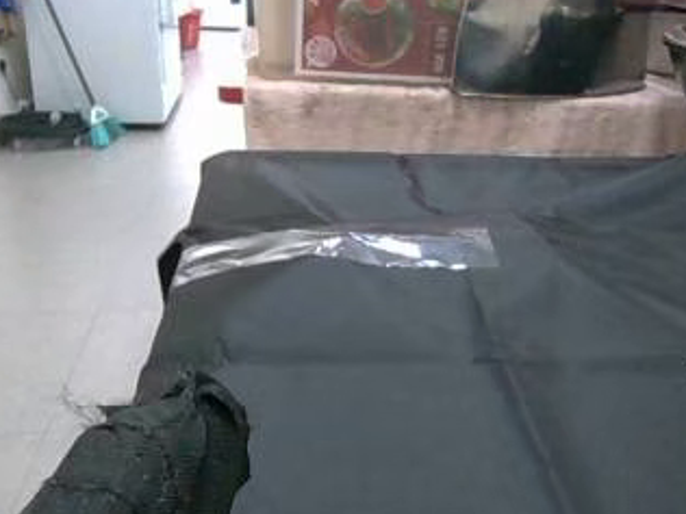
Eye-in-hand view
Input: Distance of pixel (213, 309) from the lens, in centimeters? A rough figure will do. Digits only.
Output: 42
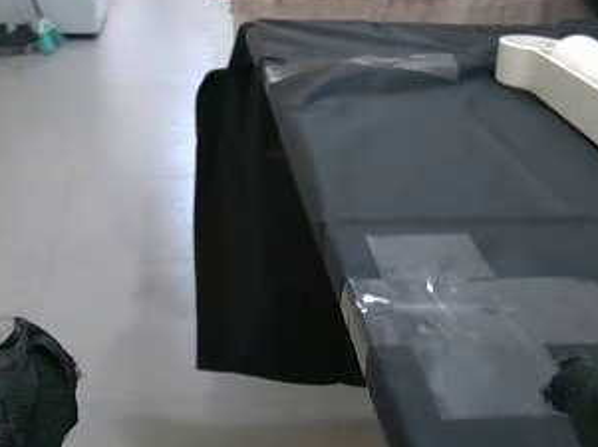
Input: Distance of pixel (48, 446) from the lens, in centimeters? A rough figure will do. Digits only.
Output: 9
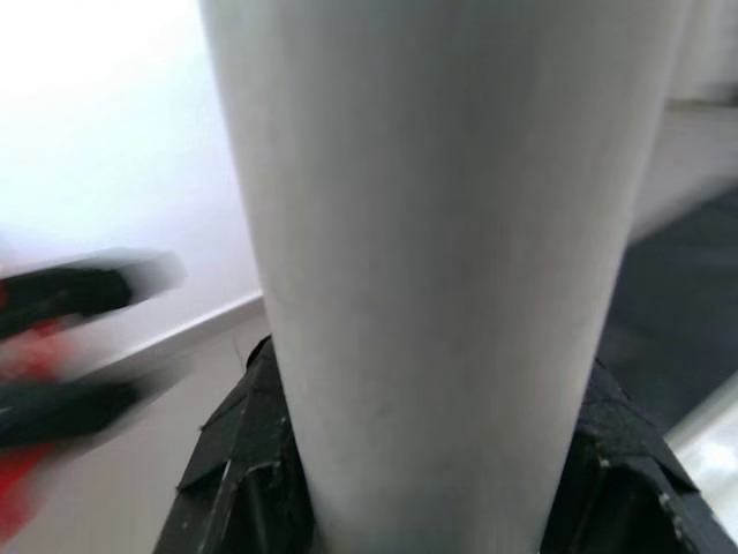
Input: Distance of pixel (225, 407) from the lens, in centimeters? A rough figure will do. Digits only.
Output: 7
